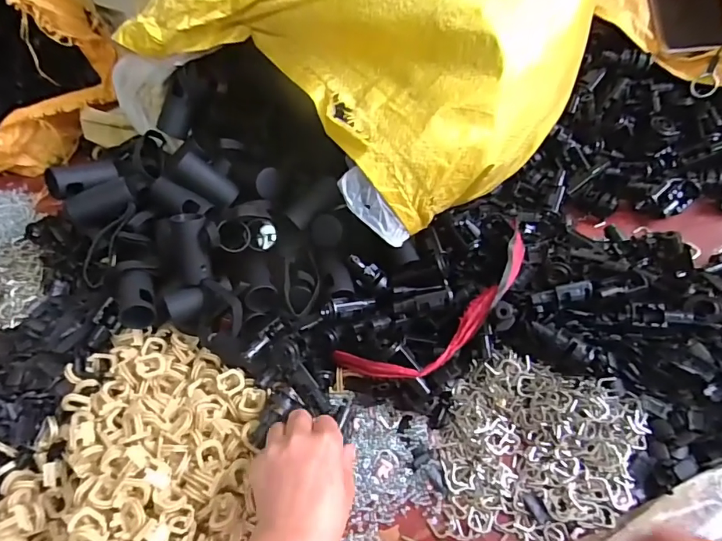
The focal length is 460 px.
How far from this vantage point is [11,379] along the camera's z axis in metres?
0.41

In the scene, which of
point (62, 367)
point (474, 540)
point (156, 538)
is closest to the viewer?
point (156, 538)

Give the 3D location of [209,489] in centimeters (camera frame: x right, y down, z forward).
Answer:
(-11.8, 17.1, 34.1)

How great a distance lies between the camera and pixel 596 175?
1.737 ft

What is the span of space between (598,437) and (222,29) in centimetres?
48.5

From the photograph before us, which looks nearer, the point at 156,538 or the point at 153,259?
the point at 156,538

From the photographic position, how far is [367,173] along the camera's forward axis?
39.2 cm

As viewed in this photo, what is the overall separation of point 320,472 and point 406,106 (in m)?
0.29

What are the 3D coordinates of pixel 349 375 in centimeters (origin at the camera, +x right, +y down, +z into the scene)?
(-1.1, 9.7, 41.6)

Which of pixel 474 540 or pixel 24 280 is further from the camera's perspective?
pixel 24 280

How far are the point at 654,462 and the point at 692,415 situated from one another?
0.172 ft

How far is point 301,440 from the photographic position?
316 millimetres

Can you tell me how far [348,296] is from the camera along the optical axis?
0.44m

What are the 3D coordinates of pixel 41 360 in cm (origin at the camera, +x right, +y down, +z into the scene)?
(-29.9, 8.4, 41.4)

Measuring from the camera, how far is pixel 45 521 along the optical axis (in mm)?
359

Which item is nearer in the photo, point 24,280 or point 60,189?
point 60,189

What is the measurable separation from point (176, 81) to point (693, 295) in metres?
0.52

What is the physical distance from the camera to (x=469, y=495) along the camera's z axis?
370 millimetres

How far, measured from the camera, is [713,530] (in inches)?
13.44

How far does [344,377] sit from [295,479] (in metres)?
0.13

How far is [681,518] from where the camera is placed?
1.130 feet

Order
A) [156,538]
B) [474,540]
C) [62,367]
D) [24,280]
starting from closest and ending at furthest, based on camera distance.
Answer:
[156,538] → [474,540] → [62,367] → [24,280]

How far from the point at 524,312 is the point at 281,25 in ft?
1.10
